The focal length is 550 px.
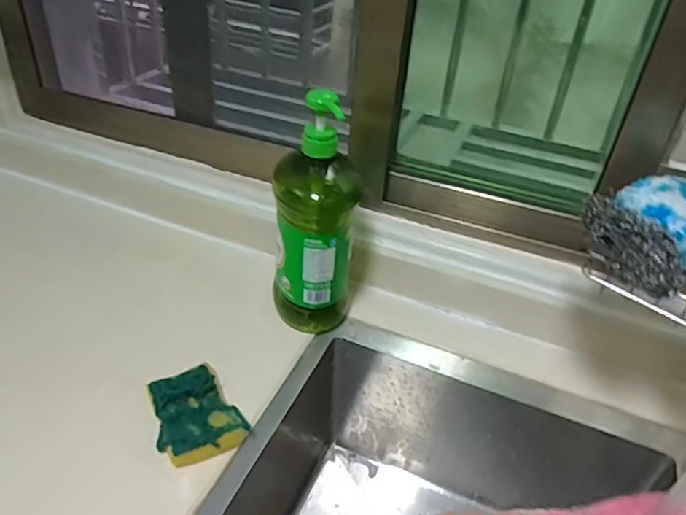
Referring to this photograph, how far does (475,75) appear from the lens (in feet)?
3.404

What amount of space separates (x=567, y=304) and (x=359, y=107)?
1.102 ft

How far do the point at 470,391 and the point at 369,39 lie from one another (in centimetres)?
44.6

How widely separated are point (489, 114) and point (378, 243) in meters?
0.512

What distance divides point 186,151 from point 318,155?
0.596 m

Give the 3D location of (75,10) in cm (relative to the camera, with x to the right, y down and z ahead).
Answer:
(-46.0, -42.4, 94.4)

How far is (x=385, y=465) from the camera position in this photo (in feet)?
2.405

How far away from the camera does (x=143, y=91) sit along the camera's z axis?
1110mm

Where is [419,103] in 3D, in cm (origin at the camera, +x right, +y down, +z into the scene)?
(14.6, -29.5, 105.1)

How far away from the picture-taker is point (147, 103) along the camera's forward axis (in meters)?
1.136

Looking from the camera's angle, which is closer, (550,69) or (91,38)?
(91,38)

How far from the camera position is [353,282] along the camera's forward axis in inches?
27.40

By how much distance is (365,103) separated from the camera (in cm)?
64.0

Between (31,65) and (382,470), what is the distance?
30.12 inches

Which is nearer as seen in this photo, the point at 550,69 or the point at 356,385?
the point at 356,385

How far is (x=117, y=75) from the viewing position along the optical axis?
1.111 metres

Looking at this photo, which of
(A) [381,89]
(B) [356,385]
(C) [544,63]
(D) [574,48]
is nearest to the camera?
(A) [381,89]

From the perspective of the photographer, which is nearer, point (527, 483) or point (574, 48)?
point (527, 483)

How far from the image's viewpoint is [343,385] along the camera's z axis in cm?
70.2

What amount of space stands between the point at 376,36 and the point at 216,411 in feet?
1.384

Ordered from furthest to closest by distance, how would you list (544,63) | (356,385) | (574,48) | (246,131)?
(544,63), (574,48), (246,131), (356,385)

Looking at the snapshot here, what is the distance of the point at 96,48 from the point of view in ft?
3.362

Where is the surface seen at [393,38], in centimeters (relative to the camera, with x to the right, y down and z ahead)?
(5.4, -23.5, 58.9)
